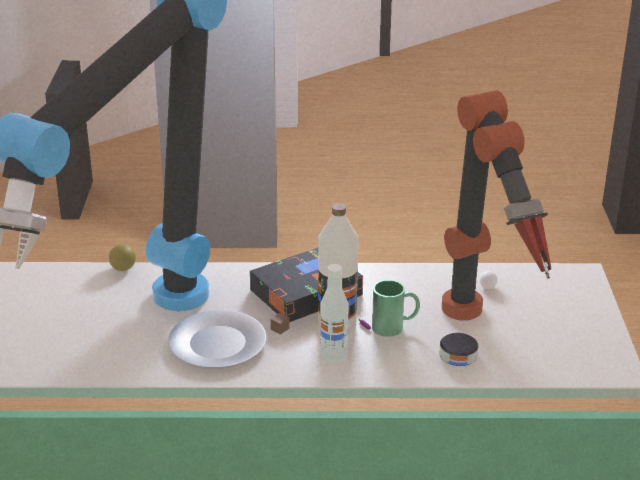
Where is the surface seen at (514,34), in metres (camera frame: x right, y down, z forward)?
(1.017, -1.075, 6.046)

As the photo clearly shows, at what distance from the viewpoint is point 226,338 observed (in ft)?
8.539

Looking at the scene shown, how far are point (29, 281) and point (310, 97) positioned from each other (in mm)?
2727

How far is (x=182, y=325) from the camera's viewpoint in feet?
8.622

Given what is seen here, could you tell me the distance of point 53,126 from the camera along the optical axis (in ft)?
7.168

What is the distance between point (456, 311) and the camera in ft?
8.728

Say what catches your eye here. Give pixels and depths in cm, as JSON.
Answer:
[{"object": "mug", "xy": [390, 307], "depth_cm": 257.7}, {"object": "bottle", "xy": [342, 254], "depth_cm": 250.9}]

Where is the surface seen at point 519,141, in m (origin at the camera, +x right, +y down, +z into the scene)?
(0.410, -0.203, 2.378)

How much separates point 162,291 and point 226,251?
4.803 ft

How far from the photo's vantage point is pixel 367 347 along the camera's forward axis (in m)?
2.582

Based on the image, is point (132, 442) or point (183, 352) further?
point (183, 352)

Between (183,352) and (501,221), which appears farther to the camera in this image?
(501,221)

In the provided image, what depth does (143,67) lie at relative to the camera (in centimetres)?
235.9

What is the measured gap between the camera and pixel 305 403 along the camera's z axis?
11.260ft

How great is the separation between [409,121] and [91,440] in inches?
127.74

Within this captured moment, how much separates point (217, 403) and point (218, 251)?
865mm

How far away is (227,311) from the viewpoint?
8.772 ft

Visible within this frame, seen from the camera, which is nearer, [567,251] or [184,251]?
[184,251]
